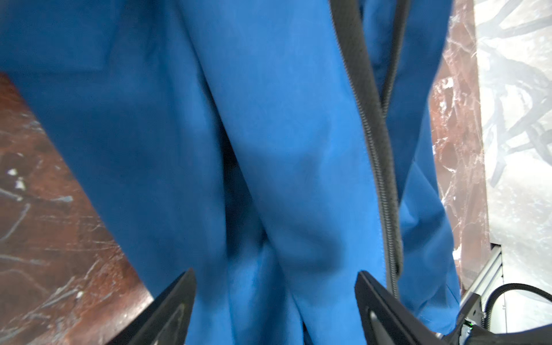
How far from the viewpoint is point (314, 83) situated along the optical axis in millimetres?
87

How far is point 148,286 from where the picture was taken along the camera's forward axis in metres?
0.106

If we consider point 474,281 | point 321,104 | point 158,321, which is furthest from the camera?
point 474,281

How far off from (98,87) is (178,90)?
0.129 feet

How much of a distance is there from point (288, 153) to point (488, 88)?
0.687 metres

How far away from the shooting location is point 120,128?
0.101m

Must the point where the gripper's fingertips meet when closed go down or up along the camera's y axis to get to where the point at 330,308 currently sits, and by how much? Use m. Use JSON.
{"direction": "down", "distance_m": 0.024}

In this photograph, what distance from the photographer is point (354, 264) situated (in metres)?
0.111

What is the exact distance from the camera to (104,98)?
9.8 centimetres

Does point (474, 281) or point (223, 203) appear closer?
point (223, 203)

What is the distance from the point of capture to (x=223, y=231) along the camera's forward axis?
0.364 ft

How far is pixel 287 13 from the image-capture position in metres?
0.079

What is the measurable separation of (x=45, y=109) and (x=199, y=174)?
0.072 metres

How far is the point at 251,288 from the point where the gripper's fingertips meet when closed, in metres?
0.039

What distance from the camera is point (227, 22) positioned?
0.249ft

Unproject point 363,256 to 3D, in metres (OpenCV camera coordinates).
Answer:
(0.052, 0.046, 0.113)

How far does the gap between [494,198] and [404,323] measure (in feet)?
2.275

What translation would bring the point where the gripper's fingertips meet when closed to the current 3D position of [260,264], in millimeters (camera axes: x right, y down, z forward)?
(-9, 6, 32)

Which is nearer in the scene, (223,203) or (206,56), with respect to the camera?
(206,56)

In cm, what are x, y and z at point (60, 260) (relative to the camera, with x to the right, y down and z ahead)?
(-10.5, 4.1, 9.4)

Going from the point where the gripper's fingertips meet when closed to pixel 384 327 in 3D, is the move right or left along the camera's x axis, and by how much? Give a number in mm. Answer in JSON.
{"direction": "right", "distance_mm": 40}

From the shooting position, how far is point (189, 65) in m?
0.095

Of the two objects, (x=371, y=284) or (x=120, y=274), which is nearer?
(x=371, y=284)

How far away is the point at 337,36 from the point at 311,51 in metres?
0.018

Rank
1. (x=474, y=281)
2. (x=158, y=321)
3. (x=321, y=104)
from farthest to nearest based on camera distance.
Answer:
1. (x=474, y=281)
2. (x=321, y=104)
3. (x=158, y=321)

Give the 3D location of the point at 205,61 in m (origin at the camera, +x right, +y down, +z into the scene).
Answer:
(-0.030, -0.045, 0.083)

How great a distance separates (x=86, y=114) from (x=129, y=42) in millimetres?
40
